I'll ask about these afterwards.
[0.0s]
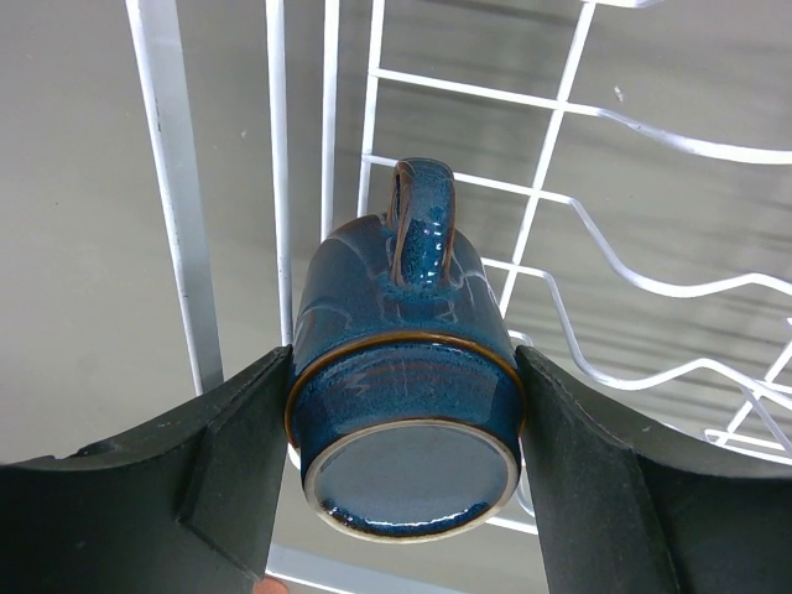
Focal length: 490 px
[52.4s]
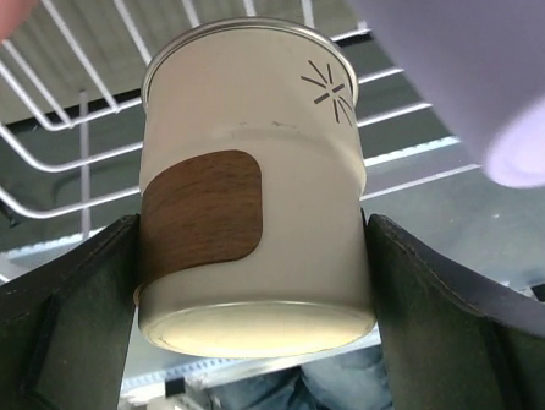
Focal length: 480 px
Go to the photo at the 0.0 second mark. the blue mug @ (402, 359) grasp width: 2.2 inches
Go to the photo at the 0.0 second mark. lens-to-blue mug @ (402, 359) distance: 4.2 inches
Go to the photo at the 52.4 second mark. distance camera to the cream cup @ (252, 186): 4.7 inches
